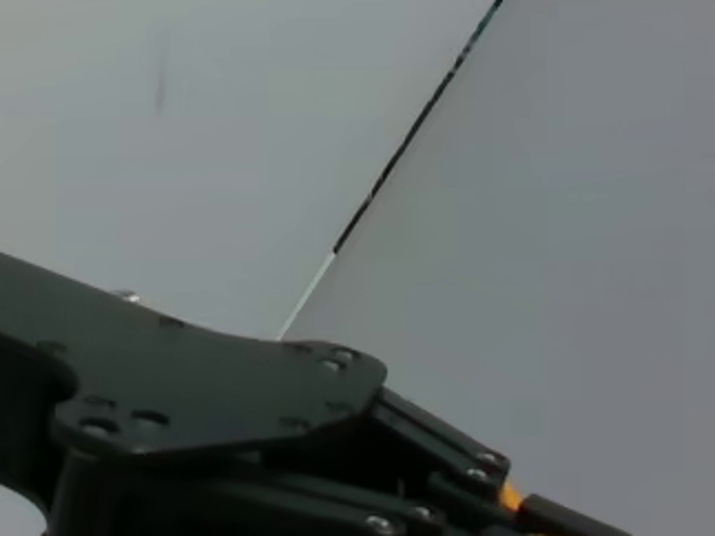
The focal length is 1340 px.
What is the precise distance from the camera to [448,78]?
95.8cm

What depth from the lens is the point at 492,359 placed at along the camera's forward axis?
76.1 centimetres

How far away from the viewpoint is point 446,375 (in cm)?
77.8

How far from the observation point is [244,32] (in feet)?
2.80

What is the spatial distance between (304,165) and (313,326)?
0.357 feet

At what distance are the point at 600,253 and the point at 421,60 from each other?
24.8cm

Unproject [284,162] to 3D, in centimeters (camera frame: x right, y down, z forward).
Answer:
(-4.9, -7.0, 89.0)

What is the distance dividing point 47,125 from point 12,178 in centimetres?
3.8

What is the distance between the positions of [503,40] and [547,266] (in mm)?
230

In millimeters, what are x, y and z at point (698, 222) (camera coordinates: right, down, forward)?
(179, -24, 722)

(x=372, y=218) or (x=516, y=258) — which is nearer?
(x=516, y=258)

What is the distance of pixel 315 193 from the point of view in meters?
0.91

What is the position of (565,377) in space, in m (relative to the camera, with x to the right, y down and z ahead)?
(0.109, 0.058, 0.719)

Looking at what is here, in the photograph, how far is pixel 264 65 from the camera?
867mm

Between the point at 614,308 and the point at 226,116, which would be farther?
the point at 226,116

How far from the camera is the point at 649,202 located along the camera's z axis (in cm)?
75.5

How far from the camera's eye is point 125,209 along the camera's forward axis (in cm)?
82.5

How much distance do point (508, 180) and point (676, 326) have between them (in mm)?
190

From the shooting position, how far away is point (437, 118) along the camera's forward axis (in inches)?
37.12

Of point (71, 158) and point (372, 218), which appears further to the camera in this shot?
point (372, 218)

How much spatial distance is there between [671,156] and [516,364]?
0.481ft
